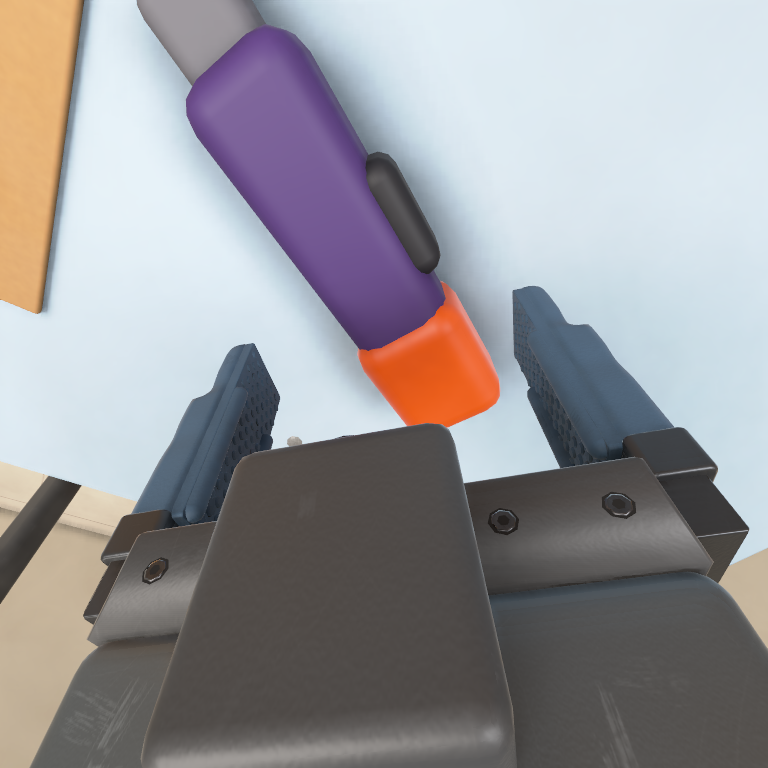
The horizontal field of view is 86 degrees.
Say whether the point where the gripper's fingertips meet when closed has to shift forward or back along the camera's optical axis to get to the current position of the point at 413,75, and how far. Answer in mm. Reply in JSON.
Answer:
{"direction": "forward", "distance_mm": 19}

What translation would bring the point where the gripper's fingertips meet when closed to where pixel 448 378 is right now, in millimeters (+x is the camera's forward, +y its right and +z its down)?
(54, 32, 11)

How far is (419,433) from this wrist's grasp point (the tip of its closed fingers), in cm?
10.5

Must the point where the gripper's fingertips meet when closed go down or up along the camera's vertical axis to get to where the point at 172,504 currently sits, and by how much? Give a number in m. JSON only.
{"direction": "down", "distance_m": 0.042}

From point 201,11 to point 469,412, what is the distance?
0.198 m

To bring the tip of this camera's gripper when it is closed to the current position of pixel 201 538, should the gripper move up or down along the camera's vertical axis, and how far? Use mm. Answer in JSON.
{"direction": "down", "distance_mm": 42}

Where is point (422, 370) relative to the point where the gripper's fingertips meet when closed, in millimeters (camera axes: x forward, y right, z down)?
(51, 19, 7)

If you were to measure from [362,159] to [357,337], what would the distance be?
0.254ft

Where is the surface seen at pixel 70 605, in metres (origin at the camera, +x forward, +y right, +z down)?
(1.487, -1.130, 0.799)

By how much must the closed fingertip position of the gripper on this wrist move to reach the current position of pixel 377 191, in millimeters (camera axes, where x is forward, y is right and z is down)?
(9, -4, -64)

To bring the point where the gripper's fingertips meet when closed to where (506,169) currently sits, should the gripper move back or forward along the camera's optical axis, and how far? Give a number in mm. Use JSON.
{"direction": "forward", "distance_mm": 42}

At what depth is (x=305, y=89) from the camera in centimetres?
14.6

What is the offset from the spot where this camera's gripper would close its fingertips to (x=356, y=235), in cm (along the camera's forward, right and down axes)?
(1.5, -1.2, -4.8)

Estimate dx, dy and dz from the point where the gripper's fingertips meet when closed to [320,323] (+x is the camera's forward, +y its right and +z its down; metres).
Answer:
(0.092, -0.039, -0.023)

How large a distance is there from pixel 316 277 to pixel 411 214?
4.9 centimetres

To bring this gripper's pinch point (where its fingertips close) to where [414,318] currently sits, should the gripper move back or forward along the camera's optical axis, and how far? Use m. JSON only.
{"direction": "forward", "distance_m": 0.038}

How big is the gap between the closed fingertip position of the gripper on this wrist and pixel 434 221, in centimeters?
9.4

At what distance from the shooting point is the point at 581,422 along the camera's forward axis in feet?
0.304

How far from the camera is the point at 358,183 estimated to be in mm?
163

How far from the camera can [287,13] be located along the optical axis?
0.537ft
